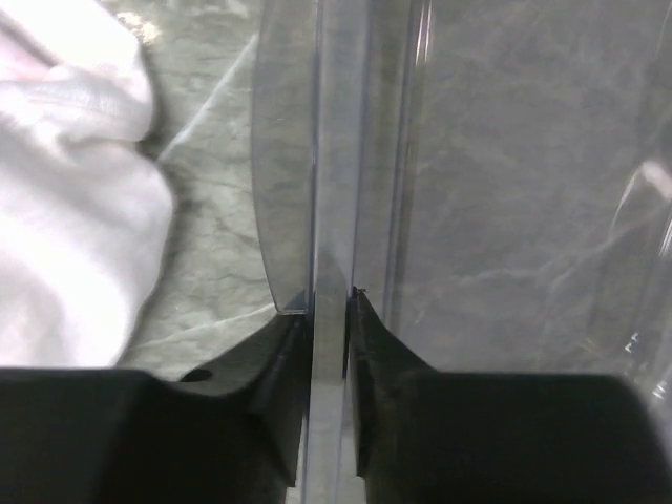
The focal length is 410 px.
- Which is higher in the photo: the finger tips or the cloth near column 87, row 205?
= the cloth near column 87, row 205
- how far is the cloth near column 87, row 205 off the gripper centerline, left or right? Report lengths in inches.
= 3.3 left
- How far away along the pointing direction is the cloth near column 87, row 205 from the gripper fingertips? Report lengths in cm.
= 2.0
